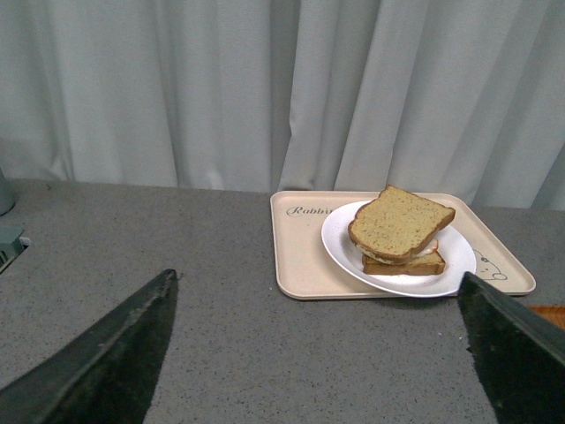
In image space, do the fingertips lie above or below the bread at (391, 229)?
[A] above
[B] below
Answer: [B] below
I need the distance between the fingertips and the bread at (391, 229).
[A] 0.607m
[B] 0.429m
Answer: [B] 0.429m
